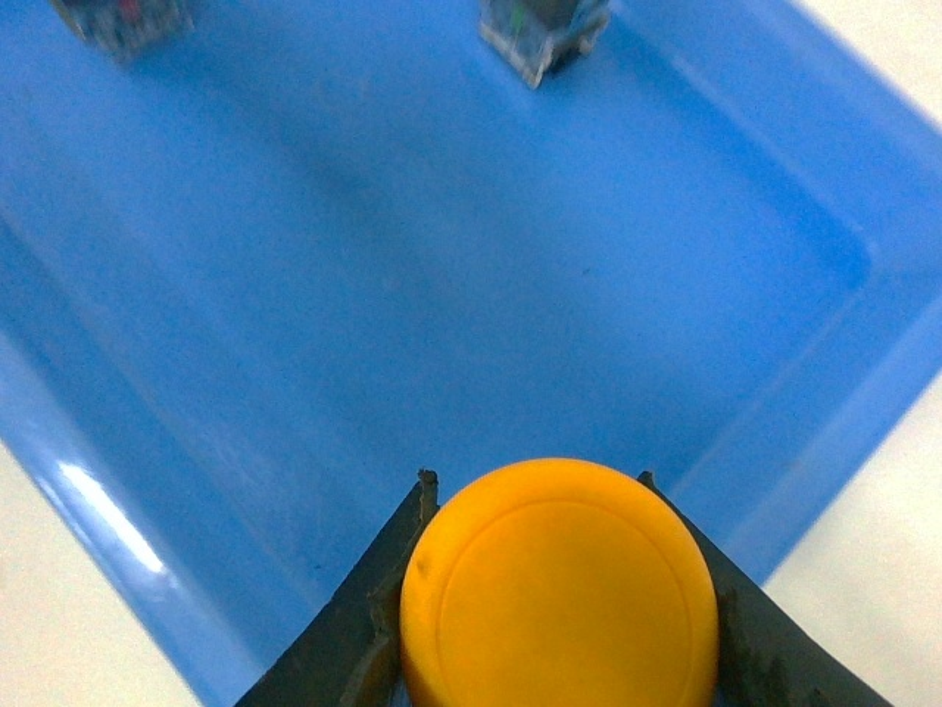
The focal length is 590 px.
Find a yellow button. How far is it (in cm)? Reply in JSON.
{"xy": [557, 588], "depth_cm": 7.0}
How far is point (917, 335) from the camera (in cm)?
16.6
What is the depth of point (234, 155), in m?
0.188
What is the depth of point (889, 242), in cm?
19.7
